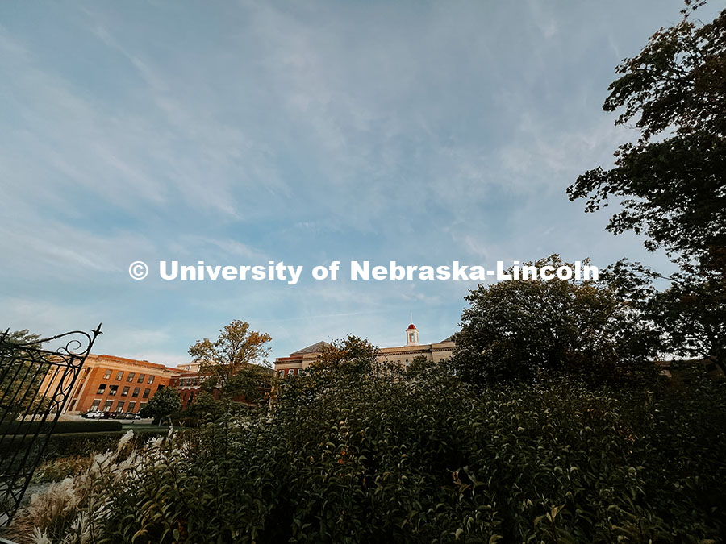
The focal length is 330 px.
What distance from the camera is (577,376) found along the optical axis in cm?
1495

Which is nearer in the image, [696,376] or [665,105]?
[696,376]

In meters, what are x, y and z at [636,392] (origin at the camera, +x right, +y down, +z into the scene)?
(6.92, 3.05, 8.41)

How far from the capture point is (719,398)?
5.47 m

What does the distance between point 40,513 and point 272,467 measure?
12.0 ft

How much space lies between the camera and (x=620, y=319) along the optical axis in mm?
15266

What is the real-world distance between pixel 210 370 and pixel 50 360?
2972 centimetres

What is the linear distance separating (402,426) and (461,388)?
86.2 inches

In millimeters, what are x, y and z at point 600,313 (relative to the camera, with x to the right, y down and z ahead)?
(11623, 2052, 16219)

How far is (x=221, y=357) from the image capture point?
108 ft

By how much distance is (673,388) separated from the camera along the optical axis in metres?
9.05

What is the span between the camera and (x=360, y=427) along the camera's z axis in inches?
195

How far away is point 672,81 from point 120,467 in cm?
1728

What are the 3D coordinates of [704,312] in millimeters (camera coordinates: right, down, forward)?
(9420, 1112, 9141)

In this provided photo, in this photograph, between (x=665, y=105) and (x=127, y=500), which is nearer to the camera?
(x=127, y=500)

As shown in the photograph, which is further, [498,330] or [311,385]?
[498,330]

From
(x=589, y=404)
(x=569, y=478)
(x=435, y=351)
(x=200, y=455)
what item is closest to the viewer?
(x=569, y=478)

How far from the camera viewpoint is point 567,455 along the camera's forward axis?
4.20m

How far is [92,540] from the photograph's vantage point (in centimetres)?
381

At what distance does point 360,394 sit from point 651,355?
38.0ft

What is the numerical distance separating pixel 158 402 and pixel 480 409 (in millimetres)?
33274

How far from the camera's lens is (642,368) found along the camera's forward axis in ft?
48.6

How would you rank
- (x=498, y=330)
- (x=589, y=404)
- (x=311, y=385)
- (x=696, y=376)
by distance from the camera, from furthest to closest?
(x=498, y=330)
(x=311, y=385)
(x=696, y=376)
(x=589, y=404)
